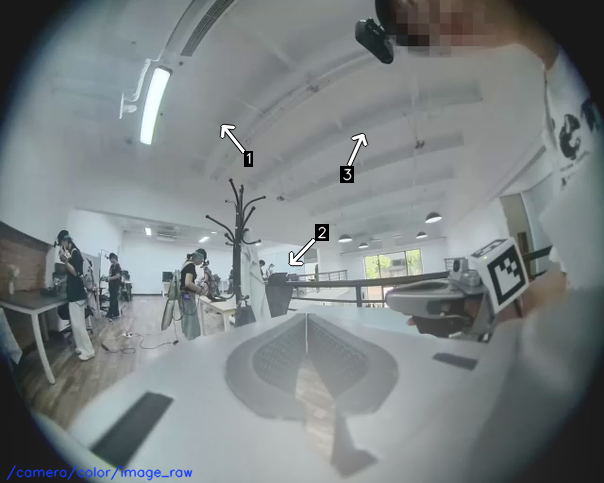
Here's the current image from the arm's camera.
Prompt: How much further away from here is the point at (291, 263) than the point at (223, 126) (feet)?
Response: 12.1 ft

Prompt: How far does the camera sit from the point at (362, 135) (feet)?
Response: 7.3 ft

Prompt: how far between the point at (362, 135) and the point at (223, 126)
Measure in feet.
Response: 8.2 ft

